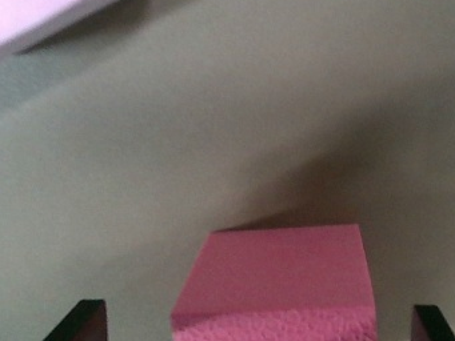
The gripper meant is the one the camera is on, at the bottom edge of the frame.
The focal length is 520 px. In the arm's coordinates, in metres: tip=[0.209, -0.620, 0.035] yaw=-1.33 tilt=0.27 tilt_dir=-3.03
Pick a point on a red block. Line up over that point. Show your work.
Red block: pixel (276, 335)
Where the gripper would land: (259, 330)
Offset right in the picture ~ 0.006 m
Offset up in the picture ~ 0.018 m
Picture right, in the arm's axes = (cos(yaw), sin(yaw)) = (cos(-1.33), sin(-1.33)) = (0.238, -0.971)
Picture up, in the arm's axes = (-sin(yaw), cos(yaw)) = (0.971, 0.238)
Move = offset right * picture right + offset up * picture up = 0.006 * (0.238, -0.971) + 0.018 * (0.971, 0.238) = (0.019, -0.002) m
Goal = tip + move = (0.209, -0.620) + (0.019, -0.002) = (0.228, -0.622) m
Distance to move = sqrt(0.019**2 + (-0.002)**2) = 0.019 m
Lined up before moving (within 0.02 m)? 0.019 < 0.02, so yes
